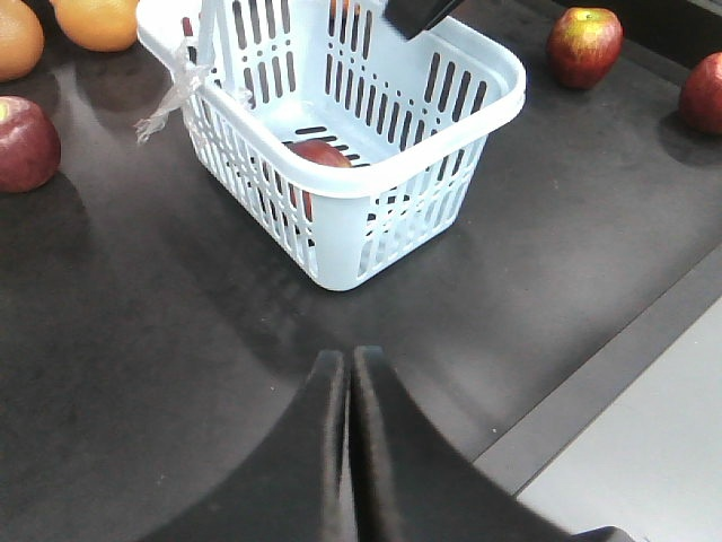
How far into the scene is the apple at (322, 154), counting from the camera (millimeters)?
452 mm
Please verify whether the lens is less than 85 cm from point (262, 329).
Yep
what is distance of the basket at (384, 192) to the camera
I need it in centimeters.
36 cm
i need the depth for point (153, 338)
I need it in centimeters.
41 cm
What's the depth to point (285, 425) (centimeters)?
8 cm
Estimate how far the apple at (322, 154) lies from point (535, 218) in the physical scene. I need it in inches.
8 in
